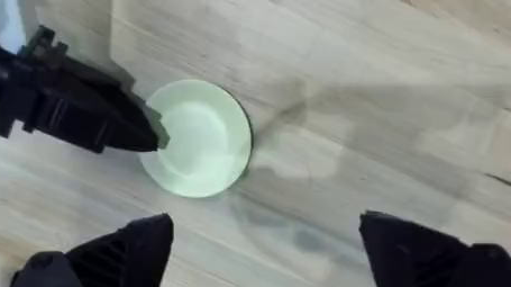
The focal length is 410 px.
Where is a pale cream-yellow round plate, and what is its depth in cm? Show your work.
Location: (198, 167)
Endpoints: (189, 196), (204, 83)
Span in pixels = √((204 - 189)² + (196 - 83)²) = 114 px
Actual span ≈ 11.1 cm
Distance = focal length × actual span / span in pixels = 410 × 11.1 / 114 = 39.9 cm
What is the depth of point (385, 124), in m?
0.391
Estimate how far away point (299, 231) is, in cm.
42.2
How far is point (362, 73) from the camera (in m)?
0.383
